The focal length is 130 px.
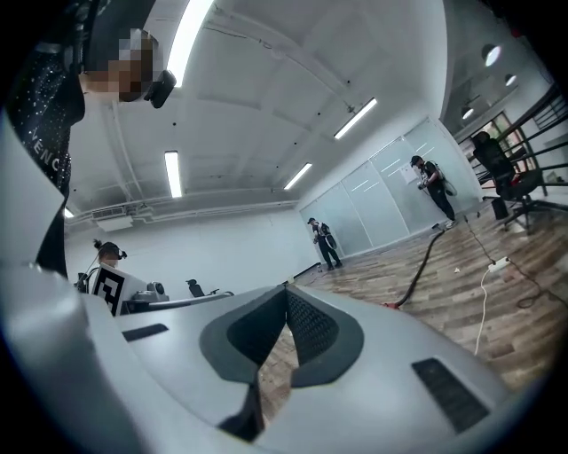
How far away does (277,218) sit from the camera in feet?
17.194

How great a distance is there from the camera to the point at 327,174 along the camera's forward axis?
4398mm

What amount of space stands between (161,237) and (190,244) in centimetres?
85.5

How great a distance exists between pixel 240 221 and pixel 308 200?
2.719m

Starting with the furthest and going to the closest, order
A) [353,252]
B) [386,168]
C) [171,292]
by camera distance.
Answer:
1. [353,252]
2. [386,168]
3. [171,292]

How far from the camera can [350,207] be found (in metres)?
4.045

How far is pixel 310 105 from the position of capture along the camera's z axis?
2.535m

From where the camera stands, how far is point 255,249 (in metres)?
4.298

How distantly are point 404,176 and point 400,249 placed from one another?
73.31 inches

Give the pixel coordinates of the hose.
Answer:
[415,279]

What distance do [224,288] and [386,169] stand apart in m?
5.538

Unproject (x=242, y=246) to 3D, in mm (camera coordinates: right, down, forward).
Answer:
(-1363, 698, 4122)

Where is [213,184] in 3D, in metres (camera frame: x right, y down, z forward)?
(-2.374, -1.325, 4.009)

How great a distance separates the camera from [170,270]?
2.799 metres

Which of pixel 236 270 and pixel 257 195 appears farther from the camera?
pixel 257 195

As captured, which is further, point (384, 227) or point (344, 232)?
point (344, 232)

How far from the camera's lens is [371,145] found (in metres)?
3.101

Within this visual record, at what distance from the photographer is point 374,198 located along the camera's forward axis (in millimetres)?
3397
